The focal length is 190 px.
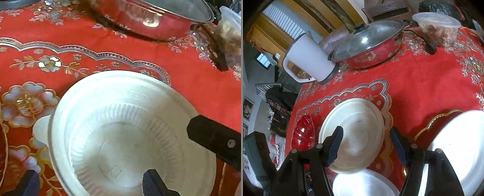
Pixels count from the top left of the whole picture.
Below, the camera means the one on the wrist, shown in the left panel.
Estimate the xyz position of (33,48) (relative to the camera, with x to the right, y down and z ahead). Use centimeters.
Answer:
(-11.2, -6.8, 22.9)

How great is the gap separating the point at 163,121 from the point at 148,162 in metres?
0.044

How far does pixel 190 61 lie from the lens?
325 millimetres

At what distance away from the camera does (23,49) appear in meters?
0.224

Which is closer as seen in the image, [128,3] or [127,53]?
[128,3]

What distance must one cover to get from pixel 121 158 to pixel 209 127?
0.091 metres

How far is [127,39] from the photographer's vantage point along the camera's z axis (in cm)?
29.8

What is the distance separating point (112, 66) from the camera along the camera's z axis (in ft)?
0.829

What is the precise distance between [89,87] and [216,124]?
104 millimetres

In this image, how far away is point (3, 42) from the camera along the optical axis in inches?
8.68

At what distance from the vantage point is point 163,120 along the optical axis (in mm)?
190

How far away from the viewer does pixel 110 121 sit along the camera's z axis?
0.184 m

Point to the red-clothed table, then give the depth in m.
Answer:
[69,43], 0.253 m

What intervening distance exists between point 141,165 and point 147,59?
0.164 metres

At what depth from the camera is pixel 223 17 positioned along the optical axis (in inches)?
14.00

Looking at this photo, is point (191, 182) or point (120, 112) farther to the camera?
point (120, 112)

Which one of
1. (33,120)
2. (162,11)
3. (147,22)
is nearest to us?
(33,120)

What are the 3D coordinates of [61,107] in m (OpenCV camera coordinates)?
(-0.044, 0.007, 0.137)
